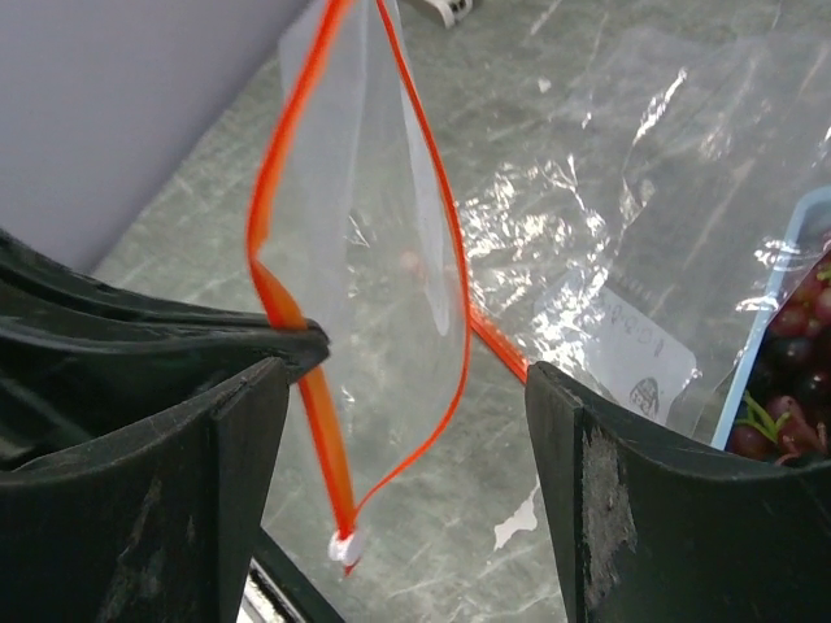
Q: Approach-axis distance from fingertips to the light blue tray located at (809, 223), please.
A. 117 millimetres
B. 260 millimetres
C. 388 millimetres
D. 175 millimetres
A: A
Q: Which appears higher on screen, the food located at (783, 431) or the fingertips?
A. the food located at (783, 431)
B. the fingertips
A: B
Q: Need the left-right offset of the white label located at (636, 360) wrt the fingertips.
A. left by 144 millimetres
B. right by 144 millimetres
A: B
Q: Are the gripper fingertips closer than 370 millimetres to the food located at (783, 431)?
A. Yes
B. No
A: A
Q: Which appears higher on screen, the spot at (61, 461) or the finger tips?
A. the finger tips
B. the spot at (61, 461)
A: A
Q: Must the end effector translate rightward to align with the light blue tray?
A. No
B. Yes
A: B
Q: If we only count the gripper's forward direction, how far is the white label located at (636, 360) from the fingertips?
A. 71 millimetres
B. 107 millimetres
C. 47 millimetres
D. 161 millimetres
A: B
